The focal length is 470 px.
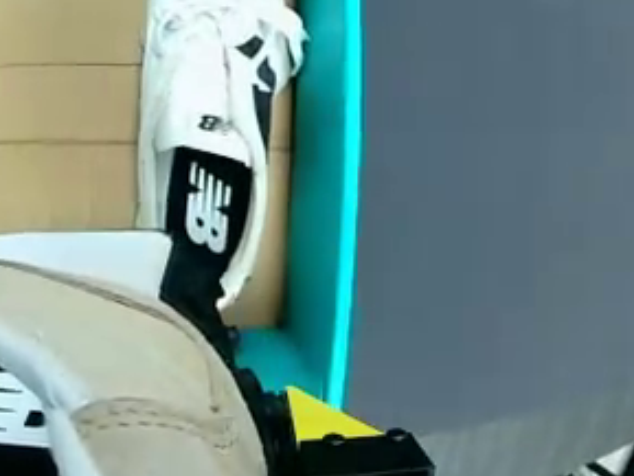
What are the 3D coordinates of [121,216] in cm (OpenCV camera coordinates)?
(-14.9, -1.6, 33.3)

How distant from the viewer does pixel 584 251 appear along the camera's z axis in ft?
1.540

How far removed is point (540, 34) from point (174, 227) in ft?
1.371

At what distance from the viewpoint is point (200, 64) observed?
9.58 inches

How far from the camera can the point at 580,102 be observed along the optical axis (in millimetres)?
447

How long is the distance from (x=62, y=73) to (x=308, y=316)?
26.3 centimetres

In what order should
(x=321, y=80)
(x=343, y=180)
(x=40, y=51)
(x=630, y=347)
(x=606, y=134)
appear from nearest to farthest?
(x=343, y=180) < (x=321, y=80) < (x=40, y=51) < (x=606, y=134) < (x=630, y=347)

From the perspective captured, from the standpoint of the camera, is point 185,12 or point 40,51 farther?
point 40,51

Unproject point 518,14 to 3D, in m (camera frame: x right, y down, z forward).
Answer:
(0.220, -0.227, 0.413)

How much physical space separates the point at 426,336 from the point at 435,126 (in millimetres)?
192

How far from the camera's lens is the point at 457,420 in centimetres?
44.8

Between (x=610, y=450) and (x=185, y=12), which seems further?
(x=610, y=450)

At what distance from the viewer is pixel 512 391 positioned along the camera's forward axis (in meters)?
0.464

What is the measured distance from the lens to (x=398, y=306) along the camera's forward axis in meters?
0.410

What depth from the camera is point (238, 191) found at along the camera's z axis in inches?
12.11

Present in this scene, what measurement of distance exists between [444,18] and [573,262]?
29.4cm

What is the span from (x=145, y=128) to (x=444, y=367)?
0.349 metres

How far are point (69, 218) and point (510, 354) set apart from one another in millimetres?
442

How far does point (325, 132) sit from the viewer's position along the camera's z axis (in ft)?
0.889

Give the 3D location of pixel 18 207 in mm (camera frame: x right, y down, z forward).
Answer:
(-232, -22, 309)

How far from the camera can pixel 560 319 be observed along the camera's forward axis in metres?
0.470

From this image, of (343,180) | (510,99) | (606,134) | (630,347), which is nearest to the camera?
(343,180)

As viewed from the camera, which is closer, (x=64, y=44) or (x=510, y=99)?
(x=64, y=44)
